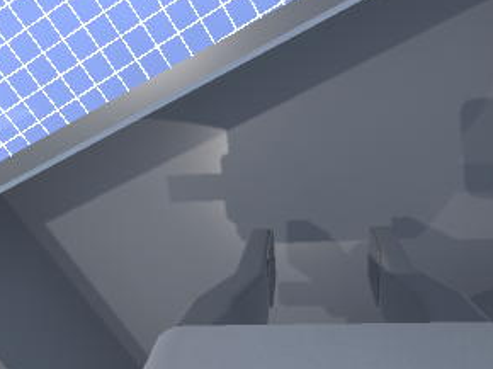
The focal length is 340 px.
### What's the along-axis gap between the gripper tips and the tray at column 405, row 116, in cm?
about 2.4 cm

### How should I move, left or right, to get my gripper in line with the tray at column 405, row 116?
right

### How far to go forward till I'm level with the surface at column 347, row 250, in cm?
about 2.1 cm

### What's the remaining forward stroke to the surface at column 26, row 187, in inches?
about 0.8 in

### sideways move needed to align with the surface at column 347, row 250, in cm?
right 1.3 cm

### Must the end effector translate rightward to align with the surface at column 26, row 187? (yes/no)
no

